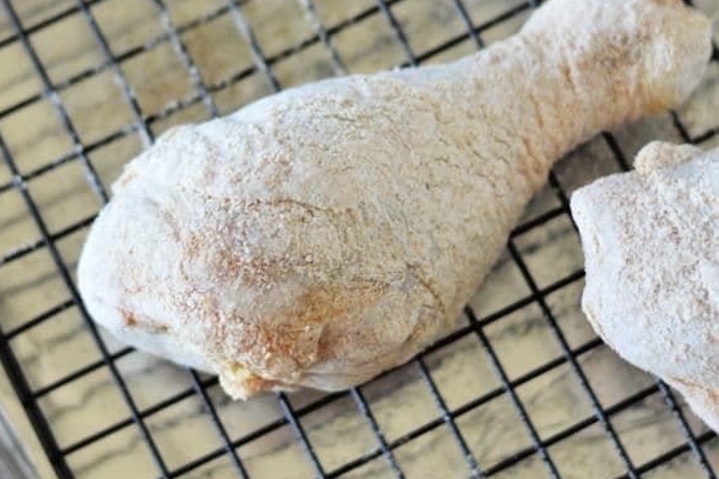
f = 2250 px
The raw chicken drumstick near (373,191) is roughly five centimetres across.
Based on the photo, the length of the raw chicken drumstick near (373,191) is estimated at thirteen centimetres.
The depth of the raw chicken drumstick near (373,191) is forty-three centimetres.
